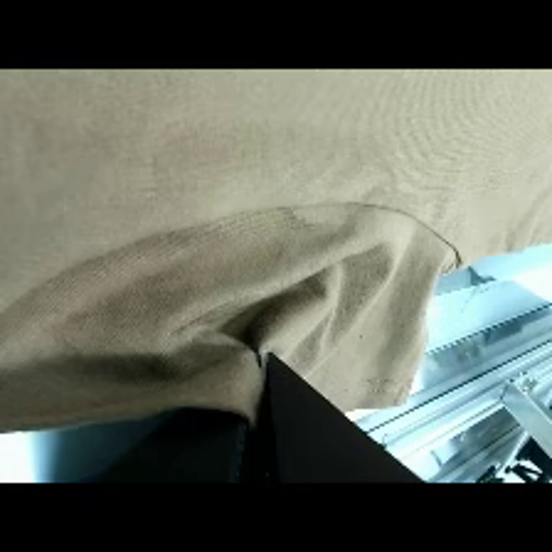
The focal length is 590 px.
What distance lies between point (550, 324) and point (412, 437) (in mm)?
168

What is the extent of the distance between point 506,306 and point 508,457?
237mm

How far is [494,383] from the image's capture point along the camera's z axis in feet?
1.34

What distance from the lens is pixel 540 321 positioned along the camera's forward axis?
436 millimetres

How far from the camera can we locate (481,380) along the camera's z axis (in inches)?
15.82

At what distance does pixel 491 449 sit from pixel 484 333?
185 mm

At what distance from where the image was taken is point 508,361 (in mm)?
431

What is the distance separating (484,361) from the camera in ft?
1.34

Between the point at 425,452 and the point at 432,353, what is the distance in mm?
86

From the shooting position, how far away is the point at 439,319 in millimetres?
314

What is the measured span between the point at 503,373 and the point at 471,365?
0.120 ft

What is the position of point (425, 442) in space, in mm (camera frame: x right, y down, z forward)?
(106, 99, 374)

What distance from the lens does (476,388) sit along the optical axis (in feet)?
1.31

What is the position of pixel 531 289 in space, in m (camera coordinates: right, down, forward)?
(0.177, 0.003, 0.383)

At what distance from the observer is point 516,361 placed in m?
0.43

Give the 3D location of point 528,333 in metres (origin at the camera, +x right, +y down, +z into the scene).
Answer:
(0.199, 0.036, 0.435)

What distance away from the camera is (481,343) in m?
0.39
